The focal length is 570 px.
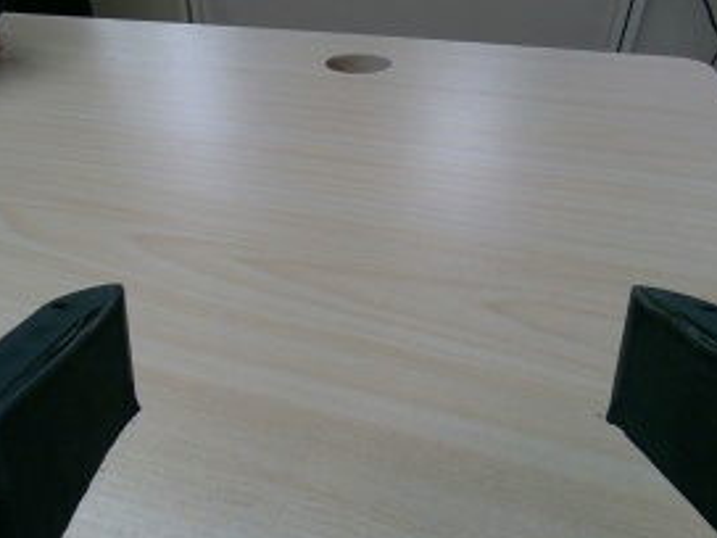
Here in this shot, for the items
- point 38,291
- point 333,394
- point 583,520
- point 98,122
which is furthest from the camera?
point 98,122

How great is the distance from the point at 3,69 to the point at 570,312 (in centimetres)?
43.4

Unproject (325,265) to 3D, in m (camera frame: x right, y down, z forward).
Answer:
(-0.013, -0.002, 0.226)

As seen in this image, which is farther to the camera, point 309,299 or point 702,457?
point 309,299

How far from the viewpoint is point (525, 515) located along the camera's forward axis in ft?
0.47

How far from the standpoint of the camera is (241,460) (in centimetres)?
15.3

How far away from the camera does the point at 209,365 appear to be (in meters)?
0.18

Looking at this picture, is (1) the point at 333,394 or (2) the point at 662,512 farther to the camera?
(1) the point at 333,394

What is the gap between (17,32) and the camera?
0.49 m

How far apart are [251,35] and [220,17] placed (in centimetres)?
137.0

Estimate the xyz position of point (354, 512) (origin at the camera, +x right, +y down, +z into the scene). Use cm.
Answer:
(-0.1, 6.1, 14.2)

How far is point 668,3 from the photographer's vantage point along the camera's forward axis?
1.39m

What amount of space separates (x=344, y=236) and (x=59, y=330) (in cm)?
17.3

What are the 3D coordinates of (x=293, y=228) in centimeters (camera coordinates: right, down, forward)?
(-2.8, -1.8, 24.7)

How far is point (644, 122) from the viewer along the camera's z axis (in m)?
0.35

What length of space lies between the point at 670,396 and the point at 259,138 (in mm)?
273

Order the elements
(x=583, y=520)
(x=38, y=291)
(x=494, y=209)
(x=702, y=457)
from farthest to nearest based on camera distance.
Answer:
1. (x=494, y=209)
2. (x=38, y=291)
3. (x=583, y=520)
4. (x=702, y=457)

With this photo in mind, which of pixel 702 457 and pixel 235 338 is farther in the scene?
pixel 235 338

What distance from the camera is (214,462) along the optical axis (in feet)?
0.50

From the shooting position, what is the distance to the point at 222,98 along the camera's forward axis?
1.223 ft

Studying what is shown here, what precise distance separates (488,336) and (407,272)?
43 millimetres

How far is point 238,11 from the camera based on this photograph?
168.1 cm

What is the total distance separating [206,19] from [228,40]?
1.41m
